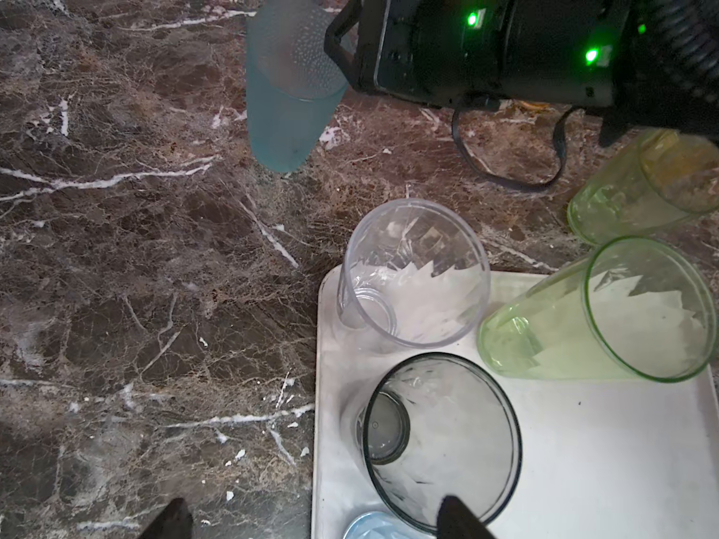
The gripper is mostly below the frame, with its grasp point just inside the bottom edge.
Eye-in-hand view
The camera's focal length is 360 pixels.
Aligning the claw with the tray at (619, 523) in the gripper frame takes 0.27m to the right and 0.21m down.
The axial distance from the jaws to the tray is 0.14m.
